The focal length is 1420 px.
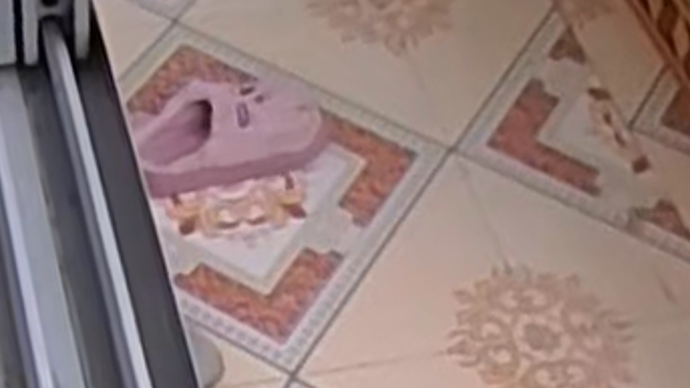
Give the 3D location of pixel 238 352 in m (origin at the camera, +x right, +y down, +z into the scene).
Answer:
(-0.118, 0.177, 1.578)

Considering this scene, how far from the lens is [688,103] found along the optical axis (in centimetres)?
188.3

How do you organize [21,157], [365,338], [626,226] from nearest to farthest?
1. [21,157]
2. [365,338]
3. [626,226]

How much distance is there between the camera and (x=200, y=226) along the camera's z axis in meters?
1.699

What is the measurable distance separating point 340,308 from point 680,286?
397 mm

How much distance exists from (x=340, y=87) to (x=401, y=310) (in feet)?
1.206

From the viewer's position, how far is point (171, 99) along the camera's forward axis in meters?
1.801

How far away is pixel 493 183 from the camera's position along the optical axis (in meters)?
1.795

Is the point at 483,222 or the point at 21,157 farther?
the point at 483,222

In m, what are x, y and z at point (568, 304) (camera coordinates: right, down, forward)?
(0.255, 0.128, 1.680)

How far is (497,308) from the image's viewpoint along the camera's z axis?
1675mm

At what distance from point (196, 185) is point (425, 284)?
0.296m

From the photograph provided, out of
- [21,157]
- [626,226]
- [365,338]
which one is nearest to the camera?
[21,157]

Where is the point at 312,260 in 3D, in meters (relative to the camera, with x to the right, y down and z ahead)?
(-0.038, 0.078, 1.686)

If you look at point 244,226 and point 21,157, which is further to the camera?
point 244,226

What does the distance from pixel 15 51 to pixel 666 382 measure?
3.826 feet

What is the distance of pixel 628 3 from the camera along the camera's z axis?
6.579ft

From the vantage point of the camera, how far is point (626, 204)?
71.14 inches

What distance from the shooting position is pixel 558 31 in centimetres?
199.7

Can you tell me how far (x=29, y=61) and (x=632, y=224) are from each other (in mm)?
1290

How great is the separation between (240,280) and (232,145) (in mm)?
182

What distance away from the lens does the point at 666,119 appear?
1.882m
